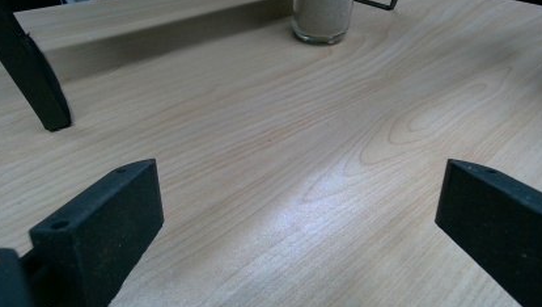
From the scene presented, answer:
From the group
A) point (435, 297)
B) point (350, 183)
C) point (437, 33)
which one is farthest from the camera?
point (437, 33)

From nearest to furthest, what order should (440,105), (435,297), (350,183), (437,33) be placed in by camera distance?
1. (435,297)
2. (350,183)
3. (440,105)
4. (437,33)

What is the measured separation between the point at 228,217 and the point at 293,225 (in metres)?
0.021

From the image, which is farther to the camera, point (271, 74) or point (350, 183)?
point (271, 74)

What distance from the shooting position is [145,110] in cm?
13.6

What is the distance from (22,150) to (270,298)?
116mm

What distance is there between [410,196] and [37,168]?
0.455 feet

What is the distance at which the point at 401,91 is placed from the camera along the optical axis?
15.4cm

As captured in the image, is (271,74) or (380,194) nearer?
(380,194)

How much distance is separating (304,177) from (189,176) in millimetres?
43

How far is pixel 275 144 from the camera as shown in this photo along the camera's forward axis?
0.389 feet

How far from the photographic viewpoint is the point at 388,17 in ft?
0.818

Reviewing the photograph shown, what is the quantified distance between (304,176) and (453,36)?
0.649 feet

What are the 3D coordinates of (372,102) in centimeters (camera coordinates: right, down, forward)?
(5.2, -2.6, 14.4)

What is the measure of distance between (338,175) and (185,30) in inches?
7.08

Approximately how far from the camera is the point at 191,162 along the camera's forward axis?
0.110 meters

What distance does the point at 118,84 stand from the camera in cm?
15.5

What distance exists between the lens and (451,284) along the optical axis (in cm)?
7.7

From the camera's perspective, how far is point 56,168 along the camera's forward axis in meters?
0.107

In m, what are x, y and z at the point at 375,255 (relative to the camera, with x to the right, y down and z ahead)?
(0.030, 0.030, 0.083)

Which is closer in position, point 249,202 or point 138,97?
point 249,202

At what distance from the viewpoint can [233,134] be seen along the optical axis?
0.124m

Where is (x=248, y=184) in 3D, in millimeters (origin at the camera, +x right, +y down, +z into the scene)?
(-8, 11, 102)
